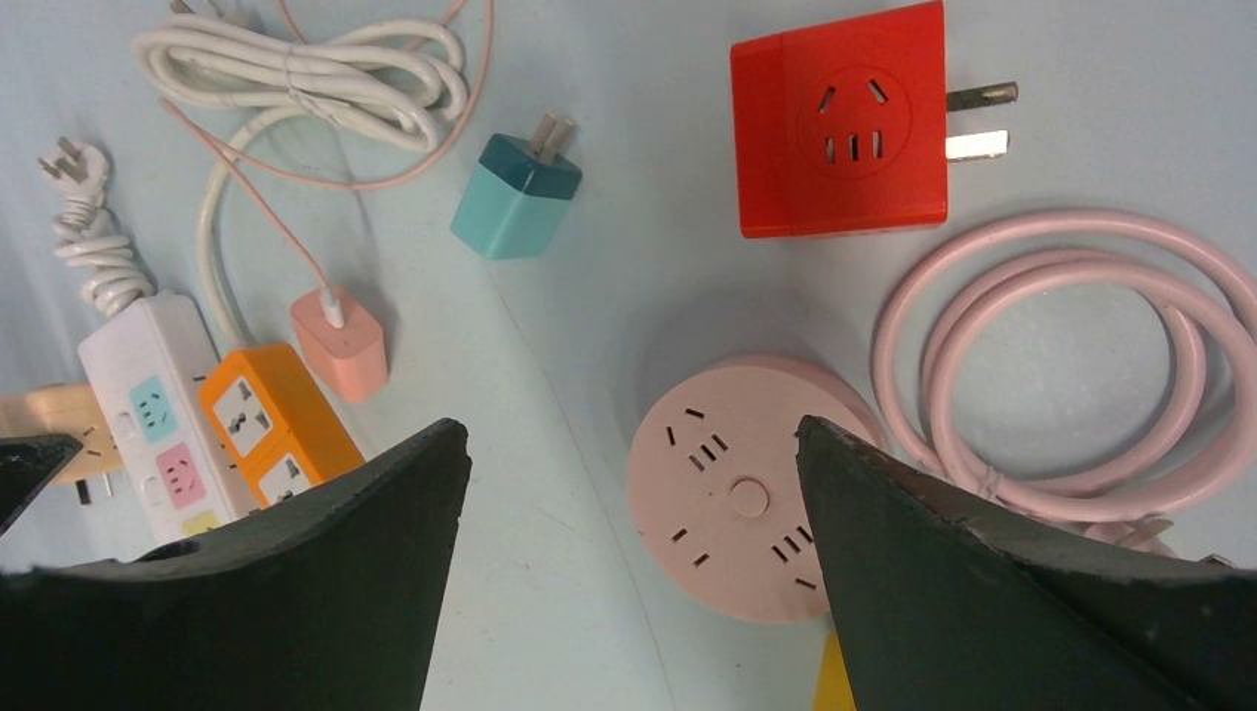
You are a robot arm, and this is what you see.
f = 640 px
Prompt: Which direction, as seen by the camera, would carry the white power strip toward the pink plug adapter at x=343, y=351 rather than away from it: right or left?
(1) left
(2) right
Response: (2) right

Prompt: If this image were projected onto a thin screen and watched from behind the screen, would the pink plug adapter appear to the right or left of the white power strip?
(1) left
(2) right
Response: (1) left

